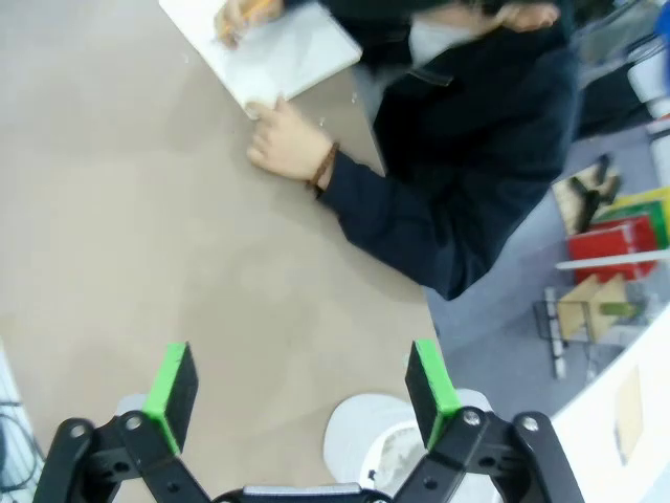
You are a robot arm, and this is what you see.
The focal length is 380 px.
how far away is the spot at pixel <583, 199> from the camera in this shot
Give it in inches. Roughly 75.1 in.
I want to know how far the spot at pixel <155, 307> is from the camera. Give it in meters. Roughly 0.429 m.
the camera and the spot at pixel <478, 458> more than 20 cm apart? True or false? False.
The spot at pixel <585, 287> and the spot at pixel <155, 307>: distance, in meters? Roughly 1.915 m.
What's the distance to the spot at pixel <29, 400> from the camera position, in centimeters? Roughly 36.1 cm.
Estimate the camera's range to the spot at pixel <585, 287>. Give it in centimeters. Roughly 163.5 cm.
